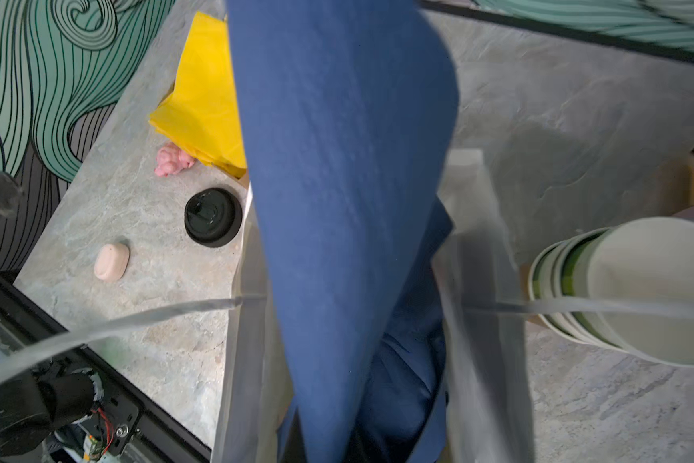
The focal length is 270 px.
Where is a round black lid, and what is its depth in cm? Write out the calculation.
Position in the image: (212, 209)
Edges: (213, 188), (213, 247)
Size in the image = 247 - 188 = 59 px
True size ~ 8.6 cm
Distance = focal length * true size / size in the image = 270 * 8.6 / 59 = 39.4 cm
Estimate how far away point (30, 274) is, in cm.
49.5
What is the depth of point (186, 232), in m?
0.423
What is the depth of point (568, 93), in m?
0.373
